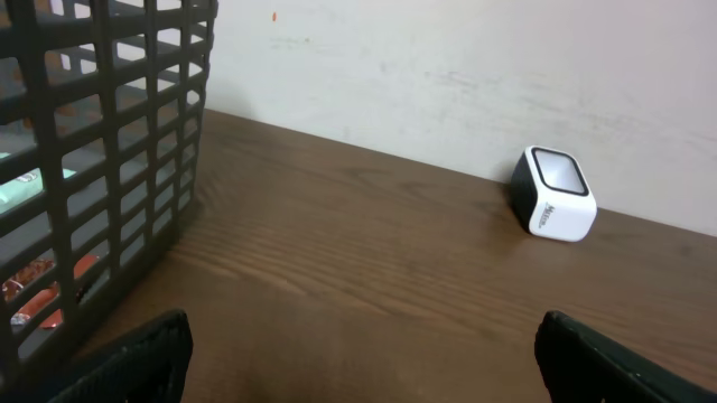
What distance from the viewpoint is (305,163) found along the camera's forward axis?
0.520 m

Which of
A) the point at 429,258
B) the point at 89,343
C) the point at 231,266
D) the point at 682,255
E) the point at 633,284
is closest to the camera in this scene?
the point at 89,343

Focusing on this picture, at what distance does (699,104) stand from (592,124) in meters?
0.142

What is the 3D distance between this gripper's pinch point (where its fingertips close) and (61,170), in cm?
15.5

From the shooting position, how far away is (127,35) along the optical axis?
0.172m

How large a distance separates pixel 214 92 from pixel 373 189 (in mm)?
320

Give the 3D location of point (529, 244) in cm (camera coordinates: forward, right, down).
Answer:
(46.3, 21.4, 5.5)

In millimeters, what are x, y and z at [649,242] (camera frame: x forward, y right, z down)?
(540, 432, 61)

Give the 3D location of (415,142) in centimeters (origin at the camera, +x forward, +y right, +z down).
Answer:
(59.7, 8.7, -9.7)

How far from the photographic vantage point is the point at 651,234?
56.5 centimetres

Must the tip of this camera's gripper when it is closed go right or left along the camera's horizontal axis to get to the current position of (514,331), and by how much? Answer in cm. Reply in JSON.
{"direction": "right", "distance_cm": 14.2}

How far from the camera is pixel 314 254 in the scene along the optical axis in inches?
14.31

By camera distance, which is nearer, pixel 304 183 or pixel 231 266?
pixel 231 266

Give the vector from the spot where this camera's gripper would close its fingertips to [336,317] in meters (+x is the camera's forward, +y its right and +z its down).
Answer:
(0.209, -0.020, 0.063)

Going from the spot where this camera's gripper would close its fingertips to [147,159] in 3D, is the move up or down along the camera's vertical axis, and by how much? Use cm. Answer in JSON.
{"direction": "up", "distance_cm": 6.1}

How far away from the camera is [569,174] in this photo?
1.657 ft

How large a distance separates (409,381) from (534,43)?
47.6cm

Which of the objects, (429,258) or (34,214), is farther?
(429,258)

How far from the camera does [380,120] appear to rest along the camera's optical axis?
1.924 ft

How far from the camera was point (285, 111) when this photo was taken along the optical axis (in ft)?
1.960

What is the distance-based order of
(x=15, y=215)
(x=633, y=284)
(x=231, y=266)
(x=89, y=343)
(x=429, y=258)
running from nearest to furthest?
(x=15, y=215), (x=89, y=343), (x=231, y=266), (x=429, y=258), (x=633, y=284)

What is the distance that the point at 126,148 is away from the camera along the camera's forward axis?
0.203 m

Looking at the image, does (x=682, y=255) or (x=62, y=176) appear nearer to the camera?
(x=62, y=176)

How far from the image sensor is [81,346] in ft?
0.757

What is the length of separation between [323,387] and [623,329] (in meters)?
0.313

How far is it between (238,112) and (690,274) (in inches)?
27.84

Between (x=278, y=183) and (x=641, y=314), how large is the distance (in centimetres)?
44.0
